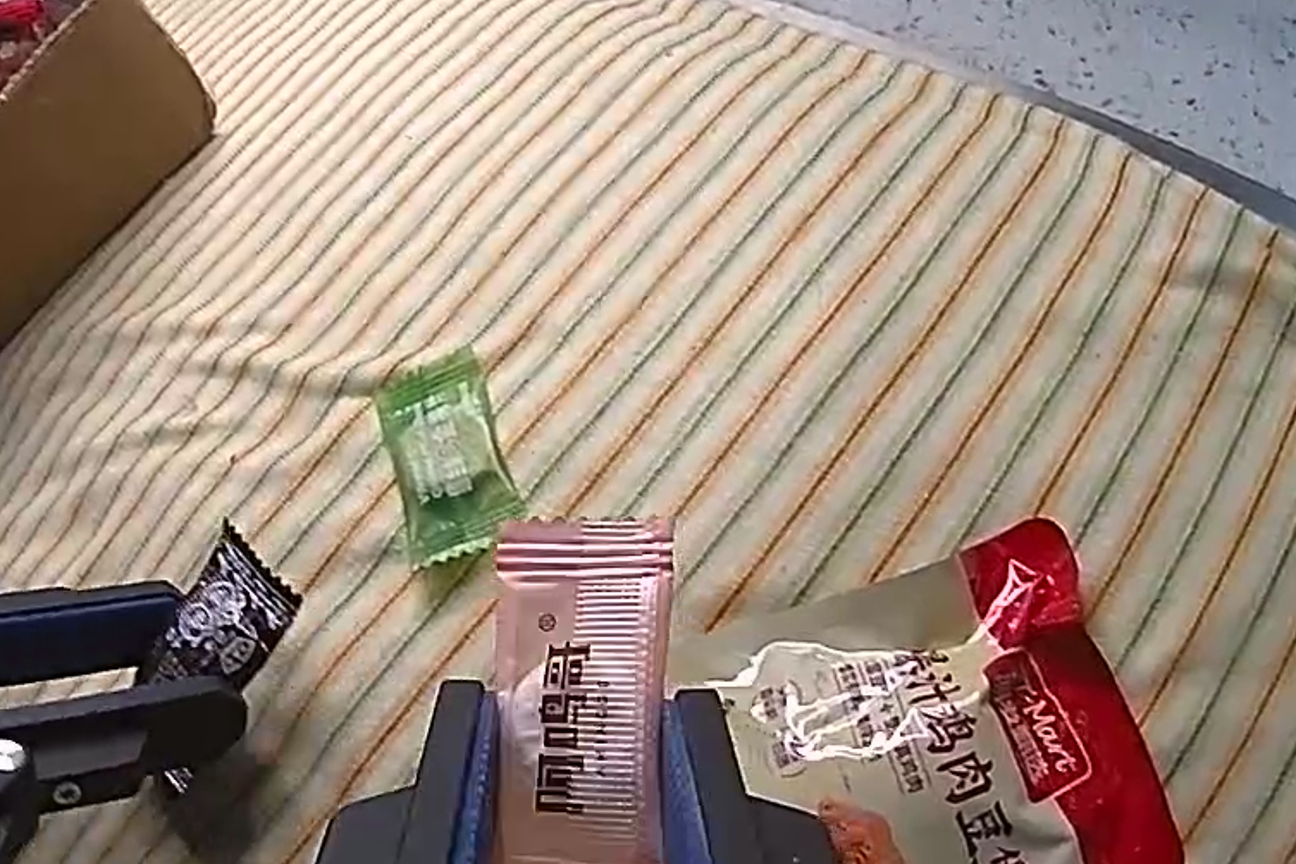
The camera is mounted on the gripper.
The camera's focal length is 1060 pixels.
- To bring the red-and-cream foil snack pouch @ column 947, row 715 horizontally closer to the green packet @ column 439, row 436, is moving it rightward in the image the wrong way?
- yes
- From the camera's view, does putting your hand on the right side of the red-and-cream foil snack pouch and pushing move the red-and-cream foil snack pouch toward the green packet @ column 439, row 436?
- yes
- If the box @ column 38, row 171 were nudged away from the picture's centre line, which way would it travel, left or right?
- left
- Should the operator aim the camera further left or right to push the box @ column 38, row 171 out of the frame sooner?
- right
